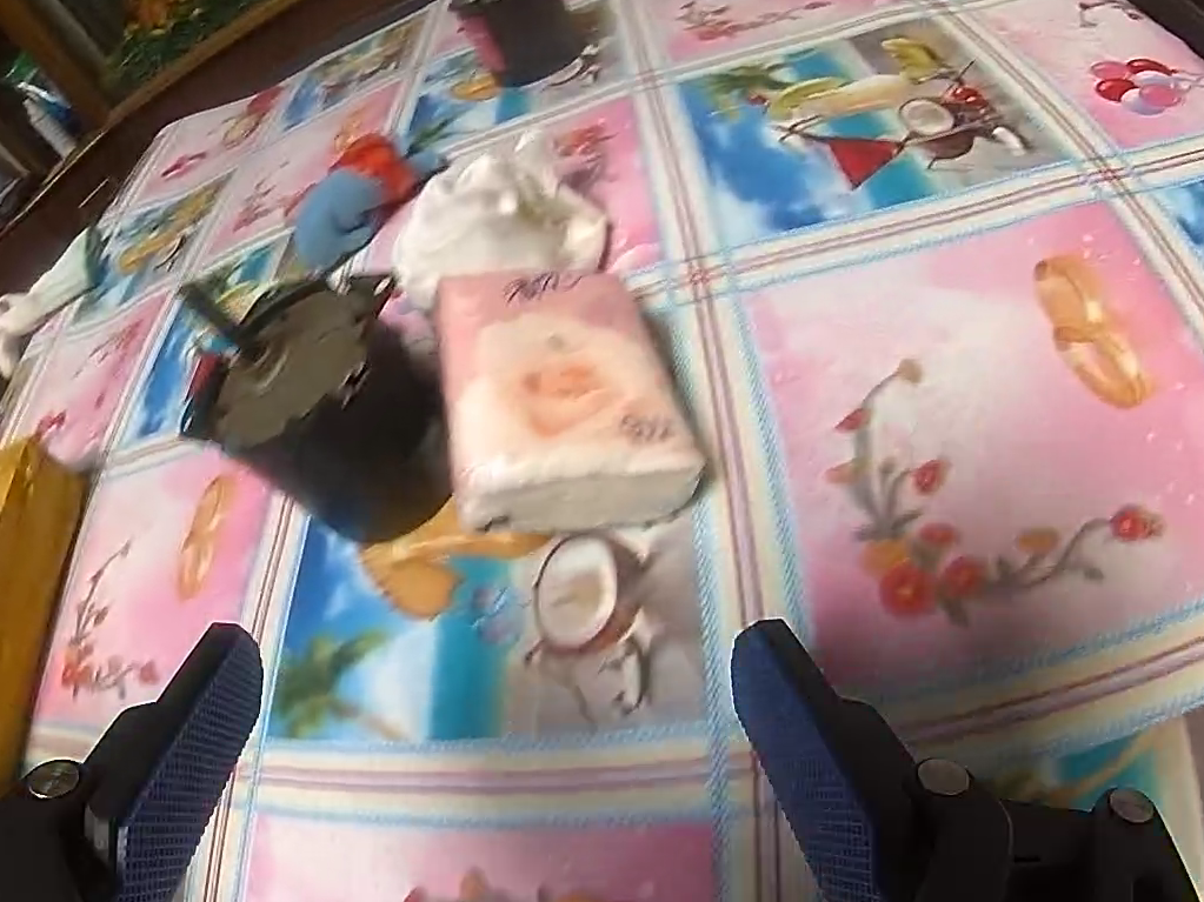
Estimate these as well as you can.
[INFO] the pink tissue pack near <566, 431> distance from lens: 0.16 m.
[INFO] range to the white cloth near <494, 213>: 0.22 m.
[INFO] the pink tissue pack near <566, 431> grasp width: 0.05 m.
